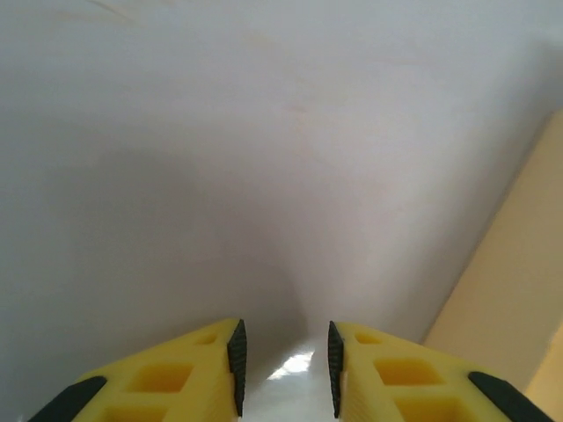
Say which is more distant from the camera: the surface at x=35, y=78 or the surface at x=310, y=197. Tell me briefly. It's the surface at x=310, y=197.
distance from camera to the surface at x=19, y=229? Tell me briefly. It's 7.2 cm away.
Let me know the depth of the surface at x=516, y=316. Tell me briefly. I'd estimate 10.1 cm.
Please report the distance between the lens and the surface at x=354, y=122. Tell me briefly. About 10.4 cm.
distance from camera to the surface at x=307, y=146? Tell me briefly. The surface at x=307, y=146 sits about 9.8 cm away.
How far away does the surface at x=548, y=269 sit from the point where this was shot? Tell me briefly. About 10.0 cm from the camera.
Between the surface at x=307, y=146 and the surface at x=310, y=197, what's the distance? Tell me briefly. I'd say 1.4 cm.
